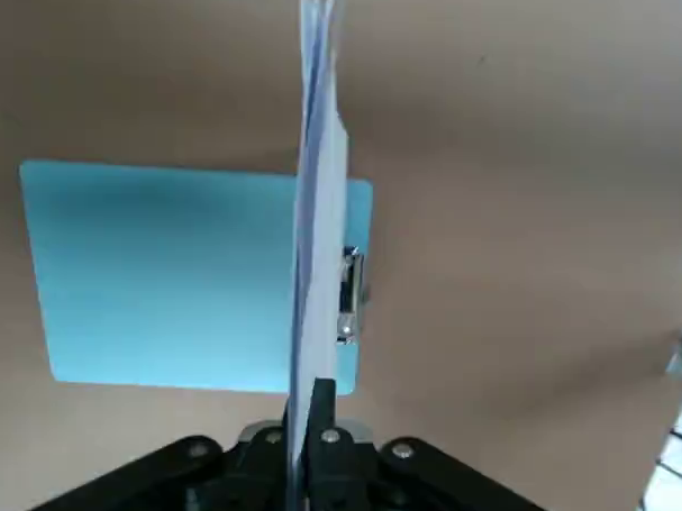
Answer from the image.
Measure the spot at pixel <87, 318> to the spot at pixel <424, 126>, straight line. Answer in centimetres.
About 36.4 centimetres
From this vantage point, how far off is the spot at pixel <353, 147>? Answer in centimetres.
About 38.0 centimetres
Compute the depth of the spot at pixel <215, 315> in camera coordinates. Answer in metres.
About 0.420 metres
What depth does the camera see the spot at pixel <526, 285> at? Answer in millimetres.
About 423 millimetres
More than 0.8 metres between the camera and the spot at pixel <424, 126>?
No
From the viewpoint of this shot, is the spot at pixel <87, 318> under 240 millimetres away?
No
